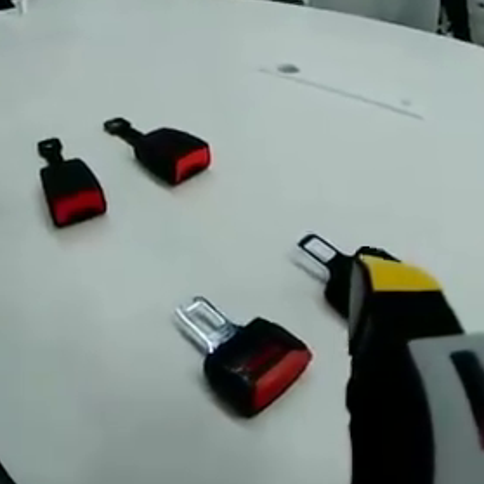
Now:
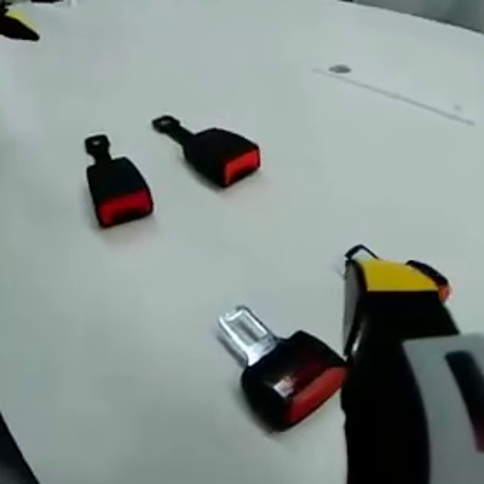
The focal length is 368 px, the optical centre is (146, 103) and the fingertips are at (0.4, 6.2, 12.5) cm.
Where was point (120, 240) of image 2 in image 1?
[74, 238]
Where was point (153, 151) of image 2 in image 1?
[105, 152]
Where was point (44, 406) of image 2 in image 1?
[12, 403]
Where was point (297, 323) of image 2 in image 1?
[254, 311]
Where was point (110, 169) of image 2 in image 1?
[63, 170]
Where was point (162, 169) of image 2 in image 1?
[114, 169]
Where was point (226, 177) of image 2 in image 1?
[177, 175]
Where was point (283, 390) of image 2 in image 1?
[245, 375]
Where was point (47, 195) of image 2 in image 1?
[1, 197]
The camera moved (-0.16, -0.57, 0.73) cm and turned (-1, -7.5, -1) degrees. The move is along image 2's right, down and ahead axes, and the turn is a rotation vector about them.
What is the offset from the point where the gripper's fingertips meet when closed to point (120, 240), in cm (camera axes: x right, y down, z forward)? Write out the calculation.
In image 1: (74, 238)
Lens distortion: too large to triangulate
Depth by eye ≈ 28.2 cm
Right of the camera ≈ -2.1 cm
Down from the camera ≈ 11.0 cm
Offset = (right, down, depth) - fingertips = (-2.1, 11.0, 28.2) - (0.4, 6.2, 12.5) = (-2.5, 4.8, 15.7) cm
Would the fingertips close on that exact spot? no
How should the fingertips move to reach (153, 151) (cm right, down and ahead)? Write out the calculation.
In image 1: (105, 152)
Lens distortion: small
With the camera's turn undone = (105, 152) rotated by (1, 7.5, 1) degrees = (153, 145)
Shift in y = 145 - 151 = -6 px, too small to triangulate
Depth by eye ≈ 39.5 cm
Right of the camera = (x - centre x) · depth / focal length = (153 - 146) · 39.5 / 368 = 0.8 cm
Down from the camera = (y - centre y) · depth / focal length = (151 - 103) · 39.5 / 368 = 5.2 cm
Offset = (right, down, depth) - fingertips = (0.8, 5.2, 39.5) - (0.4, 6.2, 12.5) = (0.4, -1.0, 27.0) cm
Would the fingertips close on that exact spot? no
